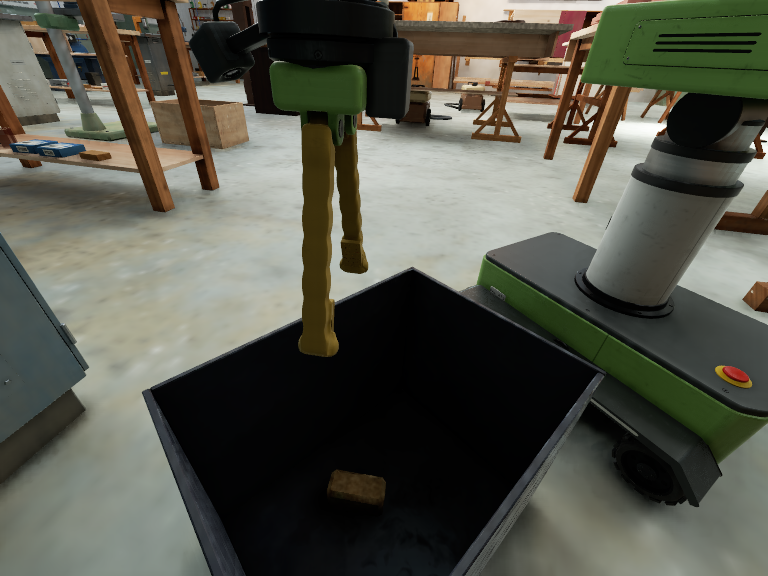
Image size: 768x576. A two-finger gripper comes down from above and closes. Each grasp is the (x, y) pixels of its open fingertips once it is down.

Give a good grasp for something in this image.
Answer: [[354, 524], [360, 468]]

